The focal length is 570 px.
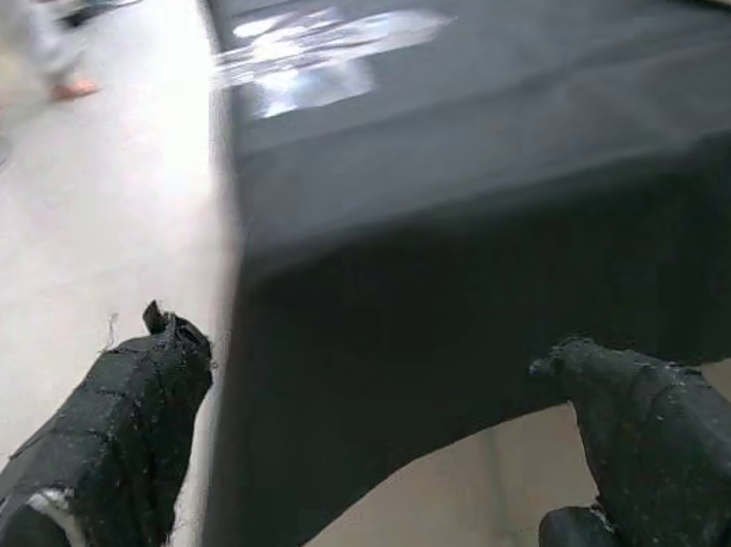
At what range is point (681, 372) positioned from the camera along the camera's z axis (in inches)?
3.05

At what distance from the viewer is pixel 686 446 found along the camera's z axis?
0.235 ft

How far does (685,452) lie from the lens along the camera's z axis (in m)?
0.072

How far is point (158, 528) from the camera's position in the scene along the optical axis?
0.255 ft

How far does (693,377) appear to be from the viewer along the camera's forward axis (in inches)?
3.01

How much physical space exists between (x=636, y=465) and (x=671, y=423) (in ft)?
0.034

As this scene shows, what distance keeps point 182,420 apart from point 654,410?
67 millimetres

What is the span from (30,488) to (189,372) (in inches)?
1.25

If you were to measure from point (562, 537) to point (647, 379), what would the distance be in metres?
0.030

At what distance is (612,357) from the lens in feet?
0.301

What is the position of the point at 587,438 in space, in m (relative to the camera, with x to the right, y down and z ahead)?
(0.037, 0.028, 0.096)

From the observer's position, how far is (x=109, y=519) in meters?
0.066

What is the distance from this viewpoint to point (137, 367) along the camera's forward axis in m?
0.079

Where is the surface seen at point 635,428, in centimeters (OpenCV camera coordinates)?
(3.9, 2.2, 8.2)

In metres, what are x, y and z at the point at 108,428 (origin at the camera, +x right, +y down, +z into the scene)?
(-0.031, 0.019, 0.068)

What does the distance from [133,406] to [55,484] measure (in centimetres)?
1.5

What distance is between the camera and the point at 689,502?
70 mm
